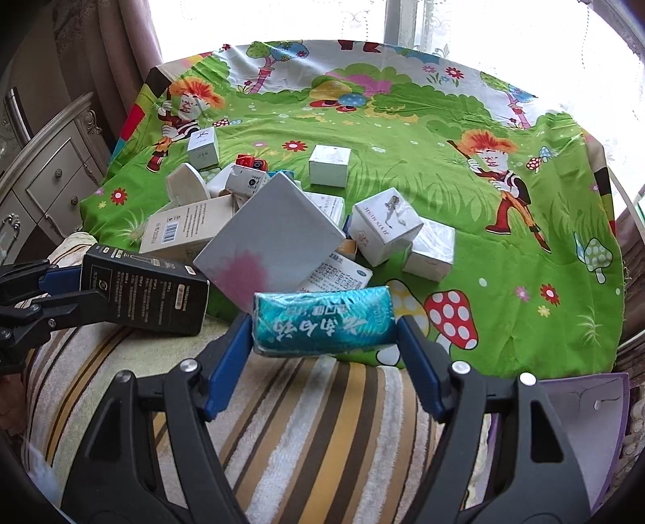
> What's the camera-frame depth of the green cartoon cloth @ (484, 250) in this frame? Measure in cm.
23.7 centimetres.
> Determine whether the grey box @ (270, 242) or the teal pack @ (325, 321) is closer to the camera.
The teal pack.
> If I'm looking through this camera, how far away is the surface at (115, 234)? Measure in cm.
24.1 centimetres.
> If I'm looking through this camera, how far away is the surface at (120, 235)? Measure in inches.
9.6 inches.
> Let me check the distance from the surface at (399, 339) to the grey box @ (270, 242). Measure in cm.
10.0 centimetres.
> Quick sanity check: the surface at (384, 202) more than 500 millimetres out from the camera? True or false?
False.
